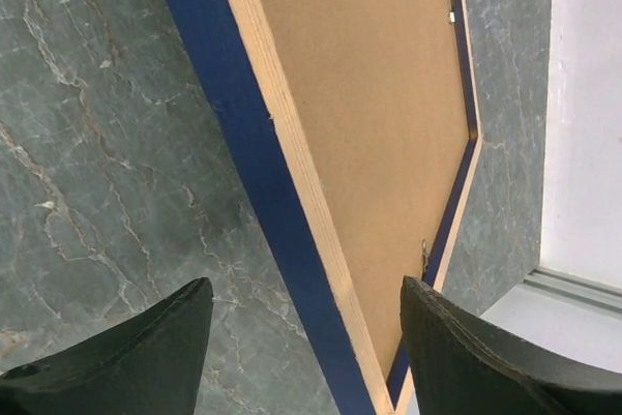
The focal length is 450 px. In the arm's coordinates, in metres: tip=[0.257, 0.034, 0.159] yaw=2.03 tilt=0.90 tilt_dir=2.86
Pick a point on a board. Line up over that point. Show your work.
Board: at (333, 66)
Where the gripper would land: (285, 277)
Gap right in the image ≈ 0.044 m
Gap up in the image ≈ 0.074 m
Image right, in the arm's axes = (cos(yaw), sin(yaw)) = (cos(2.03), sin(2.03)) = (-0.443, 0.896)
Image up, in the arm's axes = (-sin(yaw), cos(yaw)) = (-0.896, -0.443)
Move = gap right × image right + gap up × image up = 0.044 × (-0.443, 0.896) + 0.074 × (-0.896, -0.443) = (-0.086, 0.007) m
Goal = tip + move = (0.257, 0.034) + (-0.086, 0.007) = (0.171, 0.041) m
Distance to move = √((-0.086)² + 0.007²) = 0.086 m
Lined up to begin with (within 0.02 m)? 0.086 ≥ 0.02, so no
